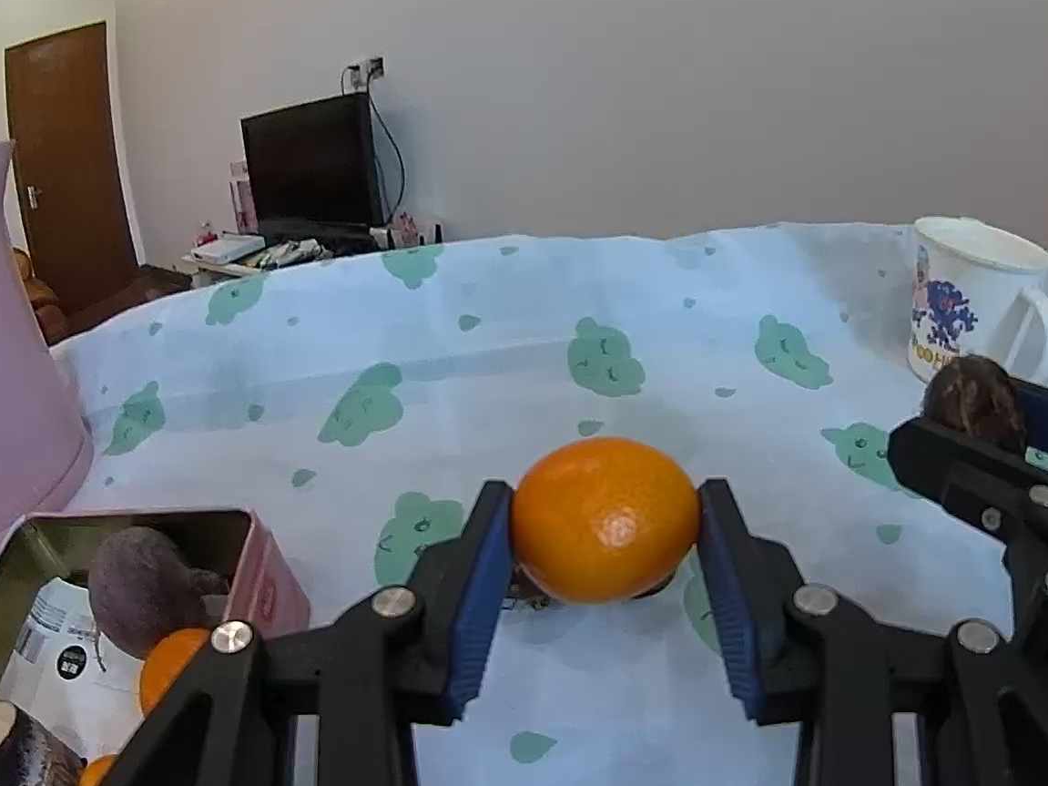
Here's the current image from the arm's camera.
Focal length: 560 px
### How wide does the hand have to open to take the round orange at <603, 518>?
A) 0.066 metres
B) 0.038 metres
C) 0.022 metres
B)

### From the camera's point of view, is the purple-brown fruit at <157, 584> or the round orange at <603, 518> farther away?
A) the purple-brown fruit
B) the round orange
A)

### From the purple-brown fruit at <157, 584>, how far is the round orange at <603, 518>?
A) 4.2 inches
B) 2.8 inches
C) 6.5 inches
C)

